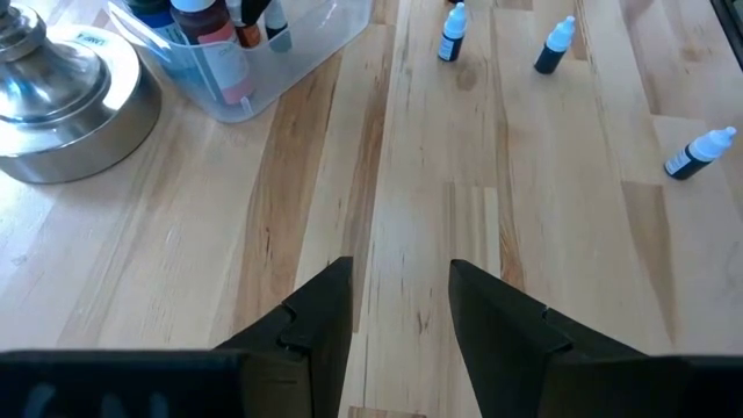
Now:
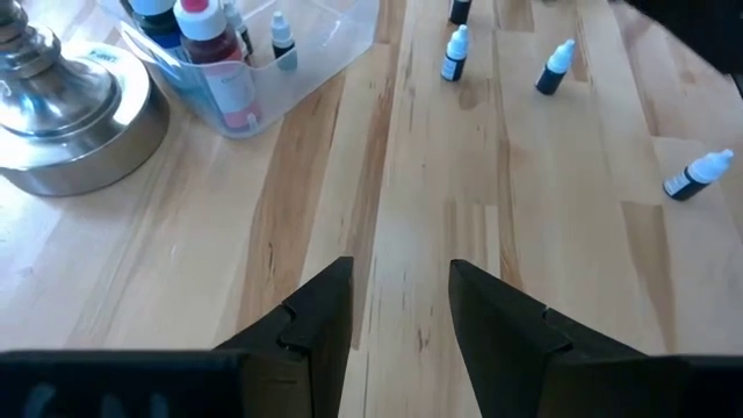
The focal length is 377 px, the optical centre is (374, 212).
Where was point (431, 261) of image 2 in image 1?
[429, 244]
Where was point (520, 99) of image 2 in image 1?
[519, 79]
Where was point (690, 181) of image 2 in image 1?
[691, 160]
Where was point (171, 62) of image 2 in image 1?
[161, 44]
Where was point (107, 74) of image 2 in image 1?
[95, 58]
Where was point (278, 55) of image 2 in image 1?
[270, 35]
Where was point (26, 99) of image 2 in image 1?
[12, 83]
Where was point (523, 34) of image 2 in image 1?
[521, 12]
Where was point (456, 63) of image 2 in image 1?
[453, 42]
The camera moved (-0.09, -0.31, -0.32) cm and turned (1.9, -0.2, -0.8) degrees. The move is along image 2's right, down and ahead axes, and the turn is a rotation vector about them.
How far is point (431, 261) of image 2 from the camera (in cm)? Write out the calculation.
In image 1: (429, 244)
Lens distortion: small
With the camera's turn undone = (429, 244) rotated by (-1.9, 0.2, 0.8) degrees = (430, 257)
Disparity in y = 257 - 261 = -4 px, too small to triangulate
Depth: about 26.2 cm
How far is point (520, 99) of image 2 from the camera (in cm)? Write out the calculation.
In image 1: (519, 79)
Lens distortion: small
With the camera's turn undone = (519, 79) rotated by (-1.9, 0.2, 0.8) degrees = (521, 95)
Disparity in y = 95 - 99 = -4 px, too small to triangulate
Depth: about 33.9 cm
